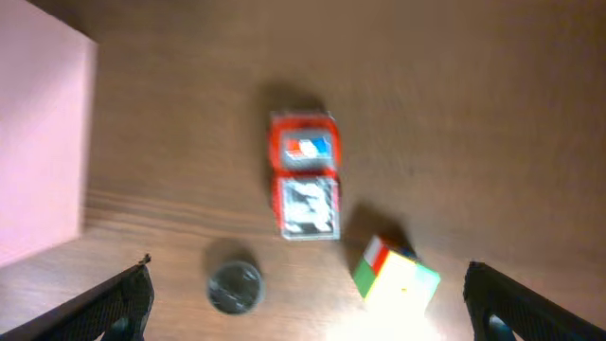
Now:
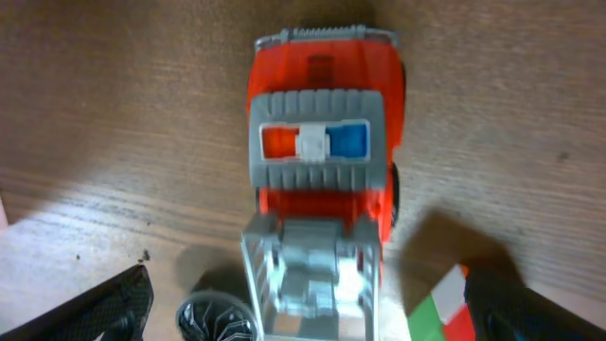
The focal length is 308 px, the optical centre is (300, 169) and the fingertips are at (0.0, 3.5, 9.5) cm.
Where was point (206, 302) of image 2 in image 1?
[234, 267]
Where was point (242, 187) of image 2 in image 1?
[256, 197]
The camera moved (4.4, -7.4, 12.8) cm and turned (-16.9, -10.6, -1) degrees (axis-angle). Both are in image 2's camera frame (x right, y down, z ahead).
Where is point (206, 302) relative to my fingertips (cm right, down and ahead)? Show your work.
Match in image 1: (234, 267)
Lens distortion: small
Without the rotation = (234, 267) rotated by (16.9, 10.6, 1) degrees = (293, 171)
Disparity in y = 171 - 302 = -131 px
Pixels from centre = 171 - 169 = 2 px
Depth = (focal length · move down - pixels from centre · move ahead) / disparity = (308 · (-7.4) - 2 · 12.8) / (-131) = (-2279.2 - 25.6) / (-131) = -2304.8 / (-131) = 17.6 cm
Right of the camera = (x - centre x) · depth / focal length = (206 - 300) · 17.6 / 308 = -5.4 cm
Down from the camera = (y - centre y) · depth / focal length = (302 - 169) · 17.6 / 308 = 7.6 cm
Offset = (right, down, depth) - fingertips = (-5.4, 7.6, 17.6) - (0.0, 3.5, 9.5) = (-5.4, 4.1, 8.1) cm
Between the fingers? no
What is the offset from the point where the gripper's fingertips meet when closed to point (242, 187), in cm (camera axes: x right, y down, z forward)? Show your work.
Match in image 1: (256, 197)
Lens distortion: small
Without the rotation = (256, 197) rotated by (16.9, 10.6, 1) degrees = (314, 105)
Disparity in y = 105 - 187 = -82 px
Pixels from centre = 105 - 169 = -64 px
Depth = (focal length · move down - pixels from centre · move ahead) / disparity = (308 · (-7.4) - (-64) · 12.8) / (-82) = (-2279.2 - (-819.2)) / (-82) = -1460 / (-82) = 17.8 cm
Right of the camera = (x - centre x) · depth / focal length = (242 - 300) · 17.8 / 308 = -3.4 cm
Down from the camera = (y - centre y) · depth / focal length = (187 - 169) · 17.8 / 308 = 1.0 cm
Offset = (right, down, depth) - fingertips = (-3.4, 1.0, 17.8) - (0.0, 3.5, 9.5) = (-3.4, -2.5, 8.3) cm
Between the fingers? no
